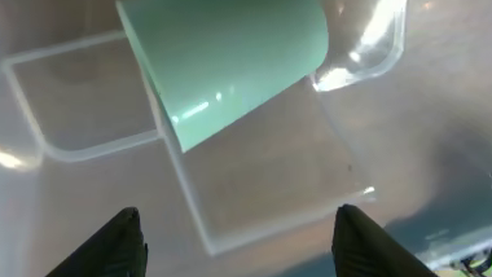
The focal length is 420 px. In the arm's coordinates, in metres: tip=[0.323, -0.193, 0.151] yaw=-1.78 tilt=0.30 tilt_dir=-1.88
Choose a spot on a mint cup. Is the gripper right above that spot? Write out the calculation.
Mint cup: pixel (225, 31)
Where the gripper would land: (176, 58)
Offset right in the picture ~ 0.023 m
Offset up in the picture ~ 0.006 m
Picture right, in the arm's axes = (cos(yaw), sin(yaw)) = (cos(-1.78), sin(-1.78)) = (-0.208, -0.978)
Picture up, in the arm's axes = (-sin(yaw), cos(yaw)) = (0.978, -0.208)
Move = offset right * picture right + offset up * picture up = 0.023 * (-0.208, -0.978) + 0.006 * (0.978, -0.208) = (0.001, -0.024) m
Goal = tip + move = (0.323, -0.193) + (0.001, -0.024) = (0.324, -0.217) m
Length of the move = sqrt(0.001**2 + (-0.024)**2) = 0.024 m
Lined up (within 0.02 m)? 0.024 >= 0.02, so no
